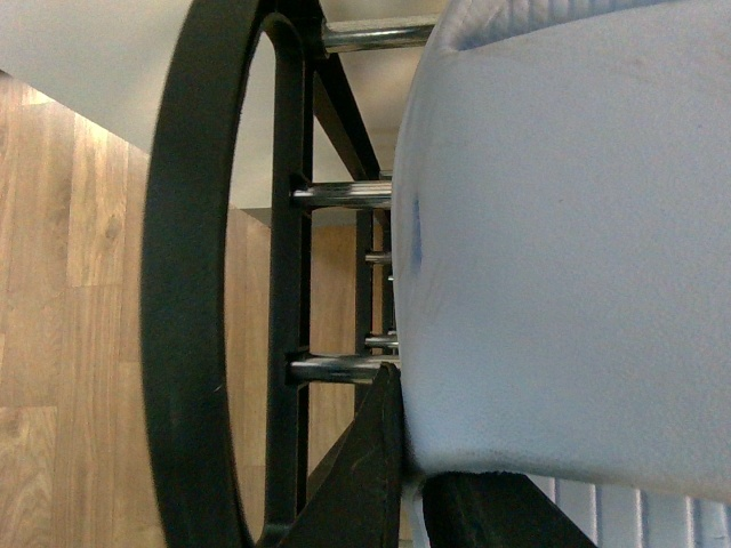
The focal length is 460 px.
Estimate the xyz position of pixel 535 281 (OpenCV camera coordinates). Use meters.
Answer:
(0.024, 0.000, 0.064)

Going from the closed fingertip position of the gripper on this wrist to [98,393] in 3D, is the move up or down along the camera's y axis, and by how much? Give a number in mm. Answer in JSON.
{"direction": "down", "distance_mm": 155}

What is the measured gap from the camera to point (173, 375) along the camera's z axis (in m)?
0.080

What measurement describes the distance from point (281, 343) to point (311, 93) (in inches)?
3.51

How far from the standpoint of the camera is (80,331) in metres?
0.720

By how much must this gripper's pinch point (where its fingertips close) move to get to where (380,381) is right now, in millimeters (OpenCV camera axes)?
(-6, -3, -20)

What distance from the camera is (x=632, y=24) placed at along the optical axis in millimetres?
75

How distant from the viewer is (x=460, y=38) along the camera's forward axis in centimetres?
8.9

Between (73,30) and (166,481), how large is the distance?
24.6cm

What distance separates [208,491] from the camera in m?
0.082

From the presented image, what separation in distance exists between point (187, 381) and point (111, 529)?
78.5 cm

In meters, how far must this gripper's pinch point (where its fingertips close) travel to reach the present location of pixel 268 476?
0.073

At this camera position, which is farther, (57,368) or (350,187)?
(57,368)

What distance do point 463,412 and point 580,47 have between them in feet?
0.207

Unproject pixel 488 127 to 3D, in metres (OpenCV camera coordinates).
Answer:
(0.020, -0.025, 0.074)

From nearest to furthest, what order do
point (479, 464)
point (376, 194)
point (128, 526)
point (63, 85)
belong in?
point (479, 464) → point (376, 194) → point (63, 85) → point (128, 526)

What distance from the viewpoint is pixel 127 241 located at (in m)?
0.725

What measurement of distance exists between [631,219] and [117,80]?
30.2cm

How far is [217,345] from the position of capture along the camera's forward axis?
0.081 meters

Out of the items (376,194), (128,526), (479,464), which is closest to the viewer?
(479,464)

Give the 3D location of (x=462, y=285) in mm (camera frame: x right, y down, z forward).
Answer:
(15, 1, 70)

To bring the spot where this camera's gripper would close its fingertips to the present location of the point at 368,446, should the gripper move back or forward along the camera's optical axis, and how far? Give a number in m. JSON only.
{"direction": "back", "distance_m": 0.034}

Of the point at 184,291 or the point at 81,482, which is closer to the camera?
the point at 184,291

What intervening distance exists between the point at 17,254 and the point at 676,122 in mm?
932

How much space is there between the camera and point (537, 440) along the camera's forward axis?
61 millimetres

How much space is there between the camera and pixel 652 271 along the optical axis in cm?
6.1

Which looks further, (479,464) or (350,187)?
(350,187)
